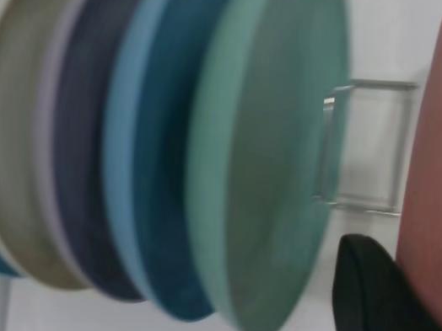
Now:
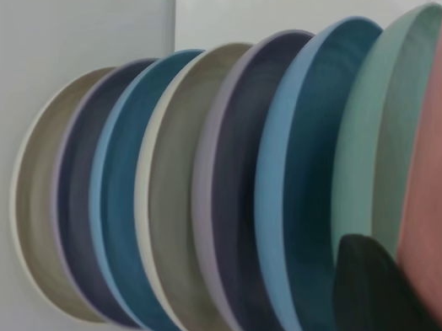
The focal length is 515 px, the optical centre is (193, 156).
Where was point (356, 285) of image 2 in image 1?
on the gripper
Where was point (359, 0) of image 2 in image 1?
out of view
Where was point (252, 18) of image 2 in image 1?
out of view
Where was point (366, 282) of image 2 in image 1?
on the gripper
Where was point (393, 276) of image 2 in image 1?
on the gripper
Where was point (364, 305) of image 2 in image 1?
on the gripper
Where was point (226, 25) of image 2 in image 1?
out of view
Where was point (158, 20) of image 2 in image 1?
out of view
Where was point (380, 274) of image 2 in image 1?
on the gripper
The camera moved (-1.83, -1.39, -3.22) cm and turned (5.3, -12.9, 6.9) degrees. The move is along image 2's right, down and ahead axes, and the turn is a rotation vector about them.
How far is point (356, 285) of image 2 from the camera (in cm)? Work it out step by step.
In image 1: it moves with the camera, so can't triangulate
Depth ≈ 10.7 cm
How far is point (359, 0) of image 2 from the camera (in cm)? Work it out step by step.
In image 1: out of view, so can't triangulate
Depth ≈ 41.1 cm
